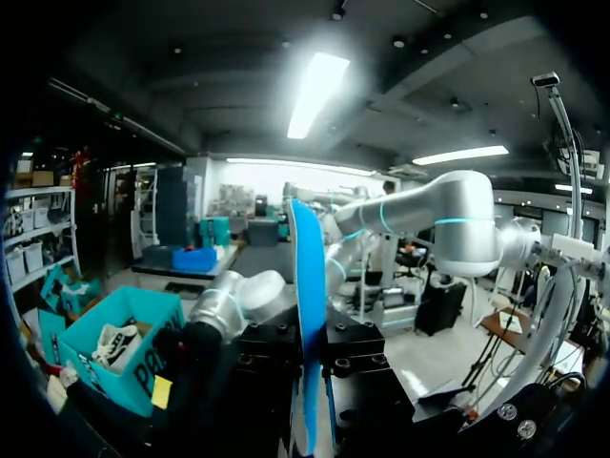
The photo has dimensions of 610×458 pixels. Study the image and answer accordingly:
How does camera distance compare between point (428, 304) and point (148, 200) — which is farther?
point (148, 200)

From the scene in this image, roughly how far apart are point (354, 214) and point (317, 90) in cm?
207.8

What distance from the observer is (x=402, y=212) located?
0.361 metres

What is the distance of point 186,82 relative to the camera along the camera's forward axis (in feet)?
7.310

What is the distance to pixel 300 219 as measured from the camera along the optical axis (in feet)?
0.273

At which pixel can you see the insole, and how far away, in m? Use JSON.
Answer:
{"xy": [307, 285], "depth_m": 0.084}

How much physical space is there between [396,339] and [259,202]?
4.079m

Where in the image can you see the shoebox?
(144,319)

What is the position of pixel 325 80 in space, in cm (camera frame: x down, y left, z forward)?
(-159.1, -15.7, 164.4)

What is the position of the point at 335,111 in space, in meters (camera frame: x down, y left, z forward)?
(-2.215, -0.462, 3.132)

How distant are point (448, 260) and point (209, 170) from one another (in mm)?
5749

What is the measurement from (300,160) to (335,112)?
6.375ft

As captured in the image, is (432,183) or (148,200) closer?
(432,183)

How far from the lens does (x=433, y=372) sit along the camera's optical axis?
114.5cm

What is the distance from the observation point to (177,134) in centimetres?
362.8

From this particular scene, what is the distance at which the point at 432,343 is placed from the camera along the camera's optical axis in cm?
154.1

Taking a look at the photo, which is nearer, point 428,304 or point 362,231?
point 362,231

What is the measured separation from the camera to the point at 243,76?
7.548 ft

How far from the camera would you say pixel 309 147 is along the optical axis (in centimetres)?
492.6
